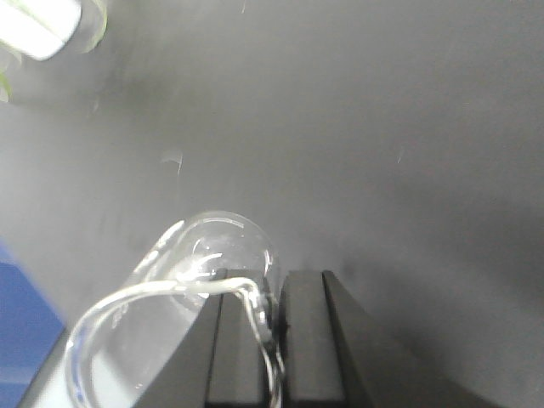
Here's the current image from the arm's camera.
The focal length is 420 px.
### What's the distance to point (386, 188) from the camera position? Report lengths in centimetres.
About 36.3 centimeters.

### Depth reading at point (418, 117)? Report lengths in centimetres.
About 31.4 centimeters.

### How far into the scene is point (196, 33), counting from the camera? Report lengths in centimetres.
About 65.9 centimeters.

